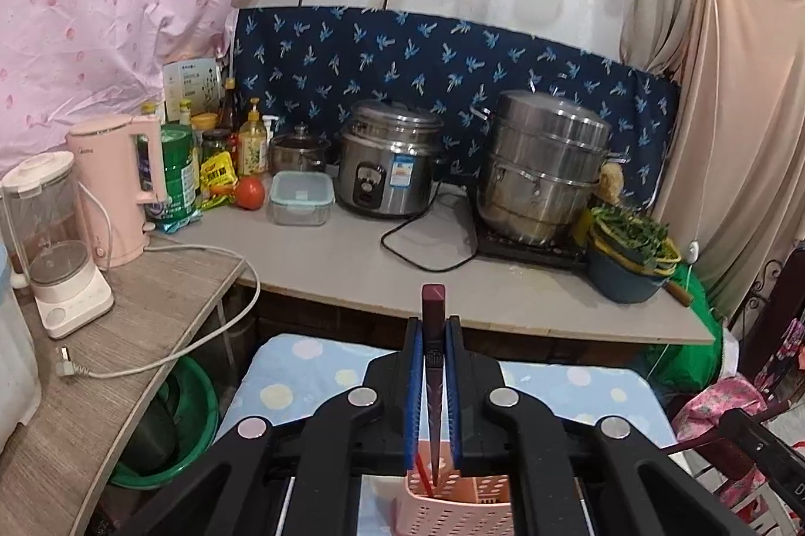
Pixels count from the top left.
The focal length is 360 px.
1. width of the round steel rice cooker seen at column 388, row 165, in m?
0.224 m
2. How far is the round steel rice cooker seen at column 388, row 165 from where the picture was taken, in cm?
79.7 cm
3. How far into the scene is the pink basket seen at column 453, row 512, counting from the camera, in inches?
9.0 in
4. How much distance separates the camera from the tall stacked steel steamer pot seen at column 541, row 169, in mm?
722 mm
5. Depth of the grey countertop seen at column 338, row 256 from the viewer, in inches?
27.6 in
